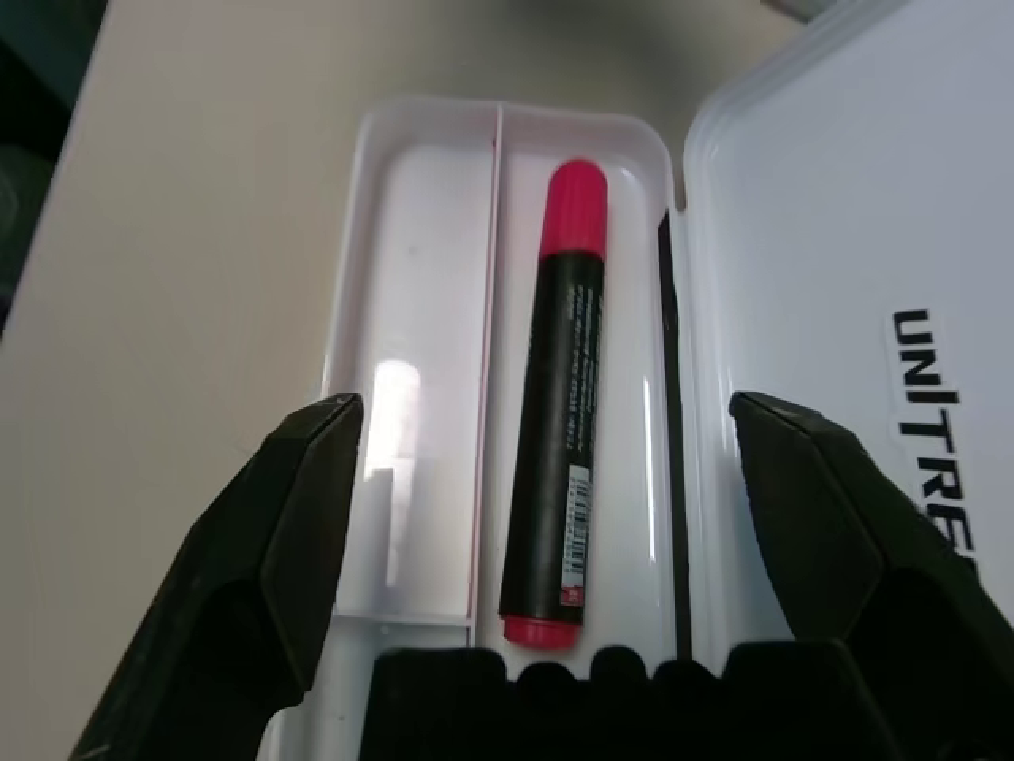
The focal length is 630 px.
Operator: How long is the red marker, measured along its longest visible side? Roughly is fine. Tell me briefly.
Robot: About 12 cm.
Operator: How far does the red marker lie from the point of view of this shot? Roughly is fine. Tell me briefly.
Robot: Roughly 15 cm from the viewpoint.
Operator: Does the red marker have a width larger than 0.7 cm?
Robot: yes
